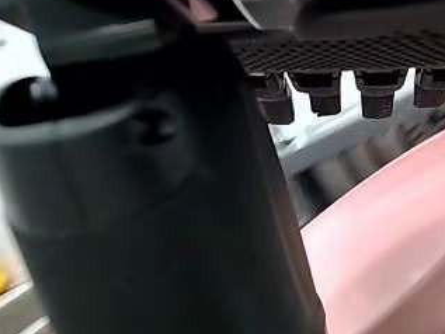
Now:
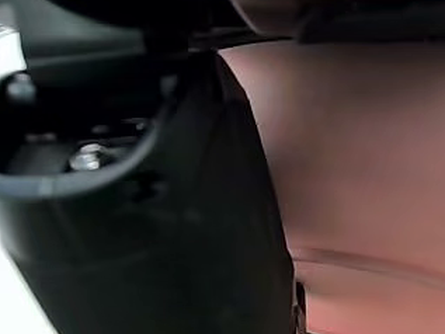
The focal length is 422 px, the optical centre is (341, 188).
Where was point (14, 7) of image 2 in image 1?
on the gripper
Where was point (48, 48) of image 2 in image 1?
on the gripper
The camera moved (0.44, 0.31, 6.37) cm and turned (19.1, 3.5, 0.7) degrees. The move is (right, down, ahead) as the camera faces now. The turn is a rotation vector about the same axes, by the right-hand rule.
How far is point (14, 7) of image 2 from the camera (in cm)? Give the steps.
Same point in image 1: it moves with the camera, so can't triangulate
Depth by eye ≈ 4.8 cm
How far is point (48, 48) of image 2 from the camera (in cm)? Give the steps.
Same point in image 1: it moves with the camera, so can't triangulate
Depth by eye ≈ 5.0 cm
